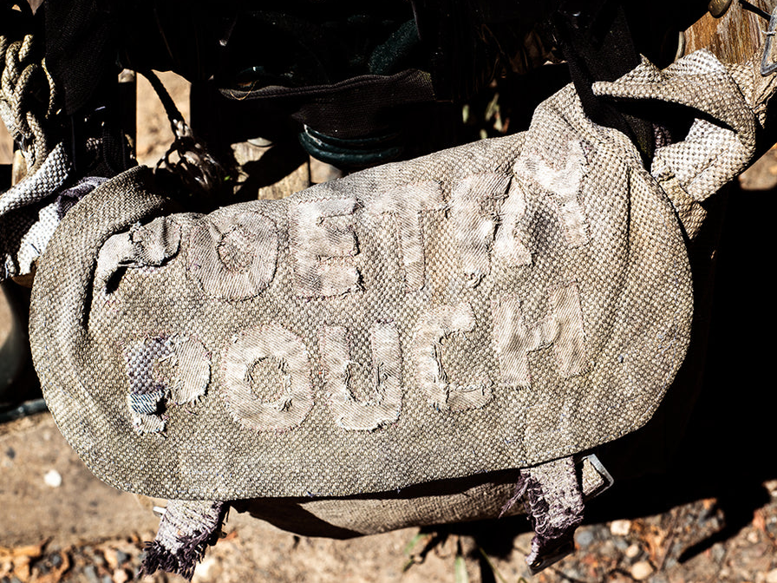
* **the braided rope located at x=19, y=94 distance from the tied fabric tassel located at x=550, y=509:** 39.5 cm.
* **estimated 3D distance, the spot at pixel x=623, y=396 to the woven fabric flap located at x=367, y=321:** 15.2 cm.
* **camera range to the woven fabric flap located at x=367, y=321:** 60.4 cm.
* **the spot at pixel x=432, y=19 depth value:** 61.9 cm.
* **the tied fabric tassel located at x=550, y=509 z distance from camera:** 63.1 cm.
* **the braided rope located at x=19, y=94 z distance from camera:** 63.6 cm.
